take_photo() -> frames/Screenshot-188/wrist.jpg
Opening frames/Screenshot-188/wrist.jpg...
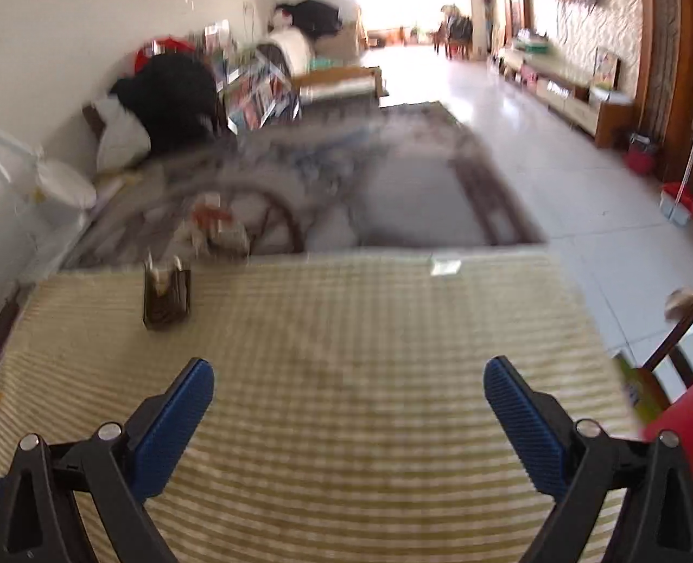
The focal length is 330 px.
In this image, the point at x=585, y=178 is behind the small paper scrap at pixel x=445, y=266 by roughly 126cm.
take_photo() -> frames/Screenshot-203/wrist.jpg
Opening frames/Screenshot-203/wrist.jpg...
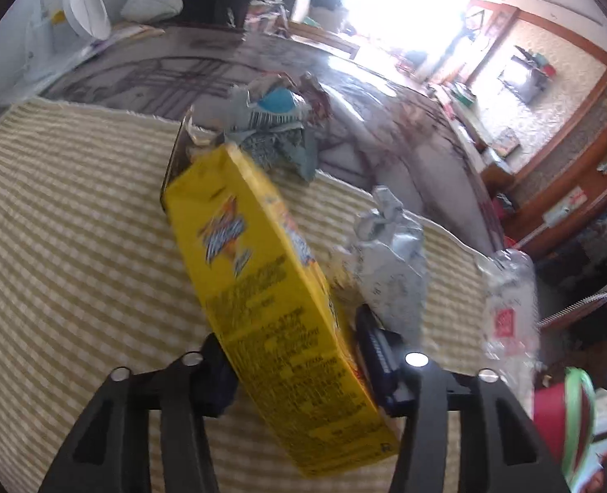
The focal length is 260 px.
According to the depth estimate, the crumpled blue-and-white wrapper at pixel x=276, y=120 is 15cm from the camera.
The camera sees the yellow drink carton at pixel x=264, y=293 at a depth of 8cm.
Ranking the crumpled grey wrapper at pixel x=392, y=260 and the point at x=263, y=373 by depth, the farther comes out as the crumpled grey wrapper at pixel x=392, y=260.
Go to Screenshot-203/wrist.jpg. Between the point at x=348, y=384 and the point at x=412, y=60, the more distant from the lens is the point at x=412, y=60.
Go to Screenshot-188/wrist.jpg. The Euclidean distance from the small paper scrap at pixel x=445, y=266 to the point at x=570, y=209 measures 157cm.
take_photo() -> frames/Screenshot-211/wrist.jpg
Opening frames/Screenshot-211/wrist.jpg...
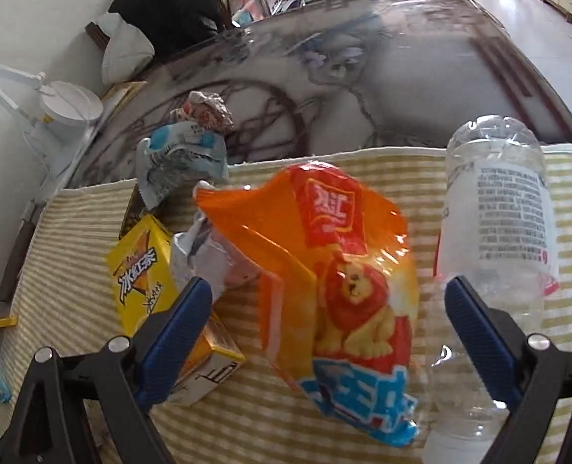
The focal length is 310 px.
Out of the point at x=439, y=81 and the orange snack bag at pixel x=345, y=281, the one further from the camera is the point at x=439, y=81.
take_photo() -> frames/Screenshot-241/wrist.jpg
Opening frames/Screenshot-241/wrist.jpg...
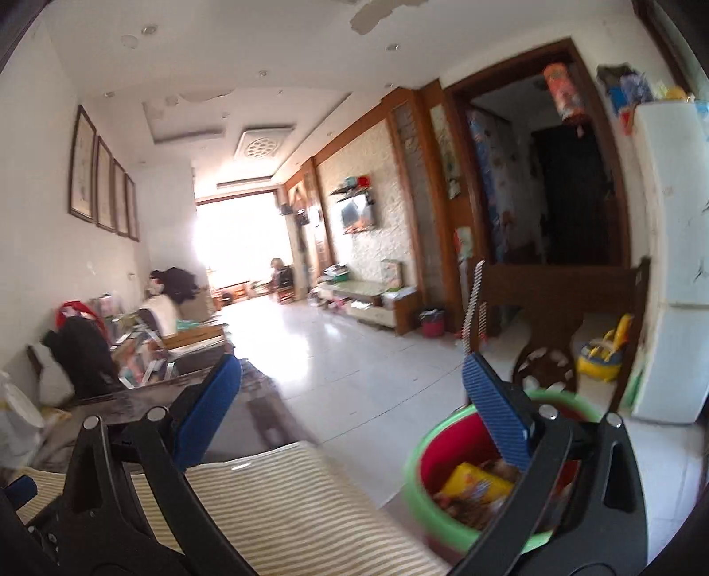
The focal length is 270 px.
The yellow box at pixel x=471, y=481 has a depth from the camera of 23cm.
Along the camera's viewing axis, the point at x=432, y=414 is 139cm out.
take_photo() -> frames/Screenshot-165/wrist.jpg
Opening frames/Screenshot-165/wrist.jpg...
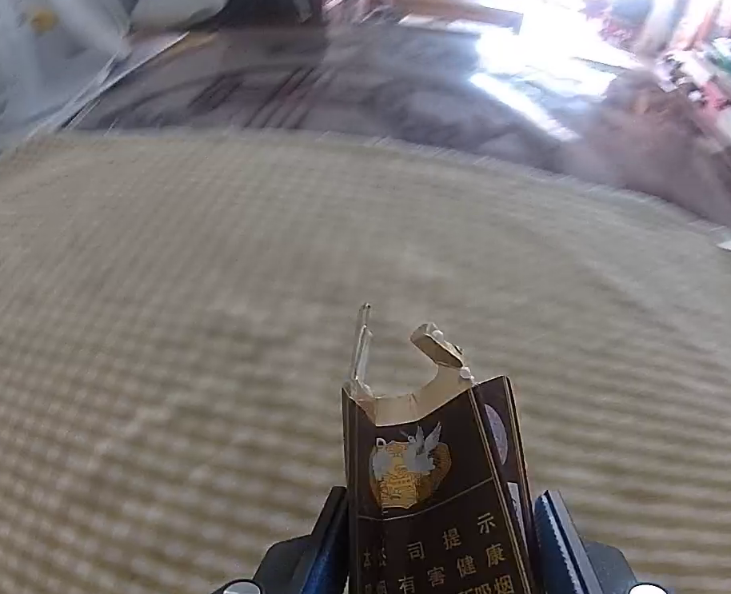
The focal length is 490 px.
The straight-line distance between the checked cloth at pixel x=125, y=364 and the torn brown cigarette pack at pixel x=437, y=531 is 18cm.
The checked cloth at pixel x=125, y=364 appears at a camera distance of 22cm.
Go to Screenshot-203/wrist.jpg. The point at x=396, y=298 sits 11cm from the camera.
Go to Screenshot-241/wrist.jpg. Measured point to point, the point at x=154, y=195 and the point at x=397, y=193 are 308cm apart.
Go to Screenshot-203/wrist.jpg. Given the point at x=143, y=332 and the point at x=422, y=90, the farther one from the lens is the point at x=422, y=90.
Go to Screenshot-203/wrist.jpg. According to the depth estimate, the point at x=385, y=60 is 355cm from the camera.
